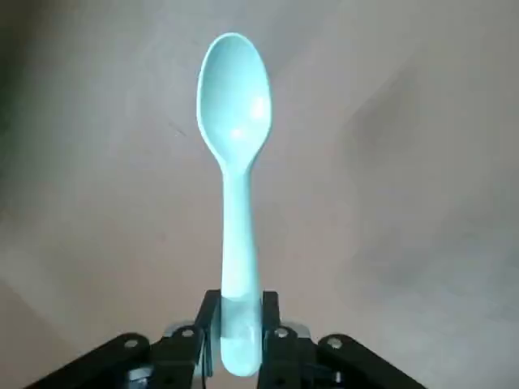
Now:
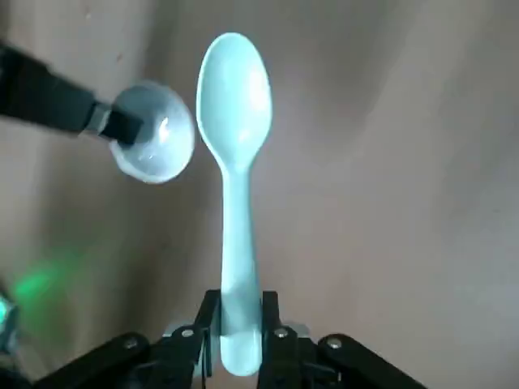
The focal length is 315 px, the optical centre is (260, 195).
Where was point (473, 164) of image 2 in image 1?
[473, 152]
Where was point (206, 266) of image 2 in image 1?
[58, 171]
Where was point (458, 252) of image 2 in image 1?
[395, 272]
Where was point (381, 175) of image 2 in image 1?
[335, 120]
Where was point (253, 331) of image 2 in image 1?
moved
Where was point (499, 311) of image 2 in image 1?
[412, 365]
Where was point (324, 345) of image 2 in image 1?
on the gripper
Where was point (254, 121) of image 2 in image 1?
moved
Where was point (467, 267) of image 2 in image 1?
[397, 296]
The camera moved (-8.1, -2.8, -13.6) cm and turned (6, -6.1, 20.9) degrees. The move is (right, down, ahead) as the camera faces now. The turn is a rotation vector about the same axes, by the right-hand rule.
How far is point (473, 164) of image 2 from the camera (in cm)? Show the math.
Match in image 1: (473, 152)
Lens distortion: small
Without the rotation = (473, 152) rotated by (-6, 6.1, -20.9) degrees = (493, 99)
Parallax in y = 99 - 164 = -65 px
Pixels from centre = 99 - 195 = -96 px
Depth = (focal length * move down - pixels from centre * move ahead) / parallax = (315 * (-2.8) - (-96) * (-13.6)) / (-65) = (-882 - 1305.6) / (-65) = -2187.6 / (-65) = 33.7 cm
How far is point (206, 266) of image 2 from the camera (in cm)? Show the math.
Match in image 1: (58, 171)
Lens distortion: small
Without the rotation = (58, 171) rotated by (-6, 6.1, -20.9) degrees = (110, 268)
Parallax in x = 110 - 206 = -96 px
Pixels from centre = 110 - 260 = -150 px
Depth = (focal length * move right - pixels from centre * move ahead) / parallax = (315 * (-8.1) - (-150) * (-13.6)) / (-96) = (-2551.5 - 2040) / (-96) = -4591.5 / (-96) = 47.8 cm
